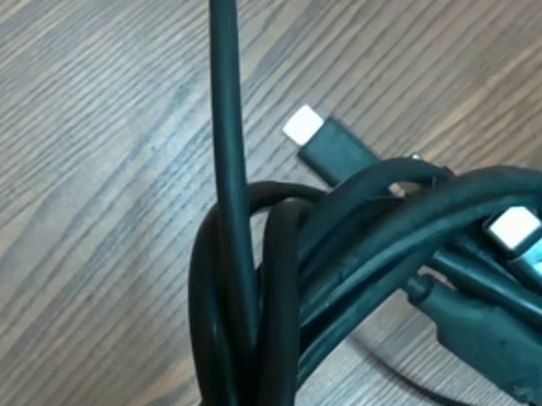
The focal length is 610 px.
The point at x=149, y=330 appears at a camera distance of 337 millimetres.
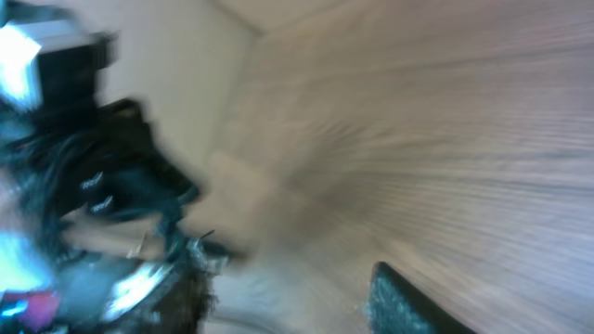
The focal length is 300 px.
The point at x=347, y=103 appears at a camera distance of 465 millimetres.
